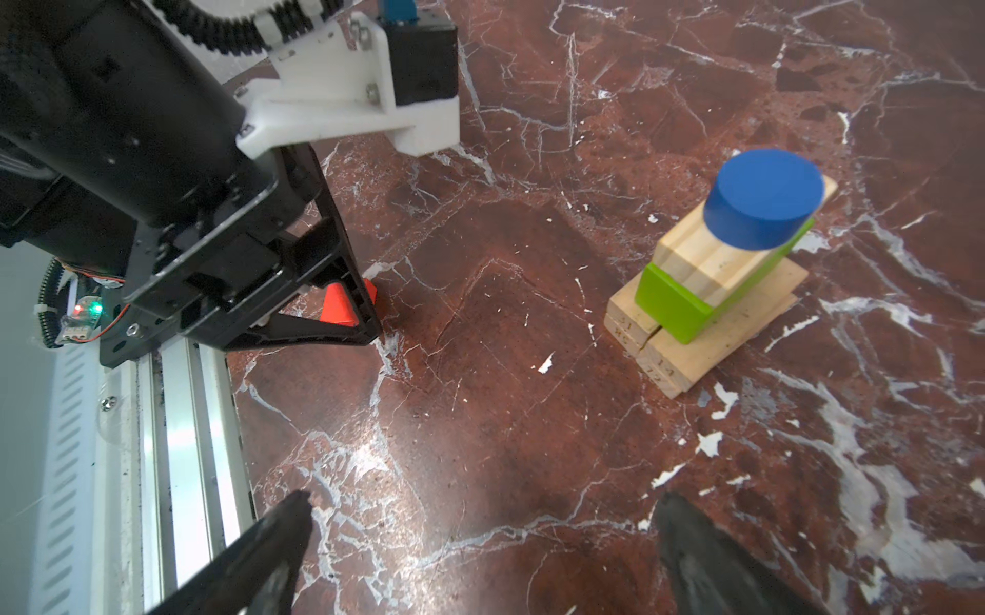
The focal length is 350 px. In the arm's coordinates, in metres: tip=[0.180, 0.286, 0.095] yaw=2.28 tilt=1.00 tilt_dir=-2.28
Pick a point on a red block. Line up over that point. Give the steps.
Red block: at (336, 310)
Spot straight below the gripper: (516, 512)
Gap right in the picture ≈ -0.109 m
Gap up in the picture ≈ 0.109 m
Picture right, in the arm's axes = (cos(yaw), sin(yaw)) = (cos(2.28), sin(2.28)) = (-0.651, 0.759)
Picture up, in the arm's axes = (-sin(yaw), cos(yaw)) = (-0.759, -0.651)
Move = gap right × picture right + gap up × picture up = -0.109 × (-0.651, 0.759) + 0.109 × (-0.759, -0.651) = (-0.012, -0.154) m
Target = tip + move = (0.180, 0.286) + (-0.012, -0.154) = (0.168, 0.132) m
Length of the move = √((-0.012)² + (-0.154)²) = 0.154 m
Lined up before moving (within 0.02 m)? 0.154 ≥ 0.02, so no
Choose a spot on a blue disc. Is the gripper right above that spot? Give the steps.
Blue disc: at (762, 205)
Spot straight below the gripper: (516, 512)
Gap right in the picture ≈ 0.097 m
Gap up in the picture ≈ 0.080 m
Picture right, in the arm's axes = (cos(yaw), sin(yaw)) = (cos(2.28), sin(2.28)) = (-0.651, 0.759)
Picture up, in the arm's axes = (-sin(yaw), cos(yaw)) = (-0.759, -0.651)
Move = gap right × picture right + gap up × picture up = 0.097 × (-0.651, 0.759) + 0.080 × (-0.759, -0.651) = (-0.124, 0.022) m
Target = tip + move = (0.180, 0.286) + (-0.124, 0.022) = (0.056, 0.308) m
Length of the move = √((-0.124)² + 0.022²) = 0.126 m
Lined up (within 0.02 m)? 0.126 ≥ 0.02, so no
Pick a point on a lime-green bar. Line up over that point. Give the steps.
Lime-green bar: at (676, 308)
Spot straight below the gripper: (516, 512)
Gap right in the picture ≈ 0.078 m
Gap up in the picture ≈ 0.069 m
Picture right, in the arm's axes = (cos(yaw), sin(yaw)) = (cos(2.28), sin(2.28)) = (-0.651, 0.759)
Picture up, in the arm's axes = (-sin(yaw), cos(yaw)) = (-0.759, -0.651)
Move = gap right × picture right + gap up × picture up = 0.078 × (-0.651, 0.759) + 0.069 × (-0.759, -0.651) = (-0.103, 0.014) m
Target = tip + move = (0.180, 0.286) + (-0.103, 0.014) = (0.077, 0.300) m
Length of the move = √((-0.103)² + 0.014²) = 0.104 m
Lined up before moving (within 0.02 m)? 0.104 ≥ 0.02, so no
